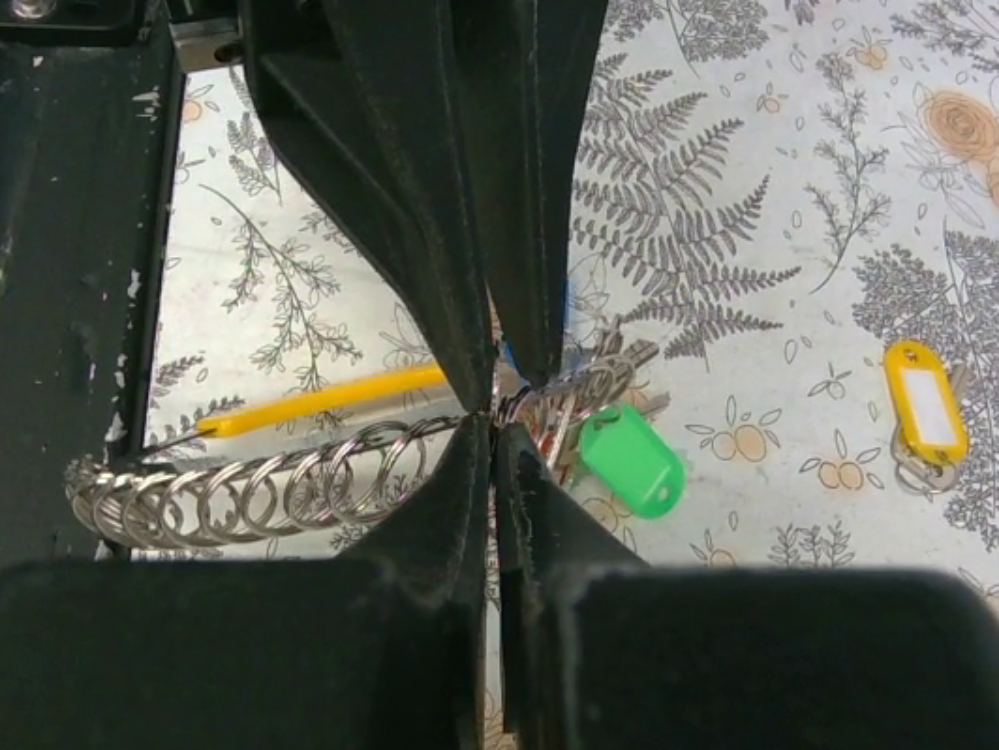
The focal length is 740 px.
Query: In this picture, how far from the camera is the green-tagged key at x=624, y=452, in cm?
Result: 22.0 centimeters.
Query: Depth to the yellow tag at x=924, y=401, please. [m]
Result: 0.261 meters.
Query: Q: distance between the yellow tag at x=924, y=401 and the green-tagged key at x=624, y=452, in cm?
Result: 12.3 centimeters.
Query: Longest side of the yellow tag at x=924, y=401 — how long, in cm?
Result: 4.8 centimeters.
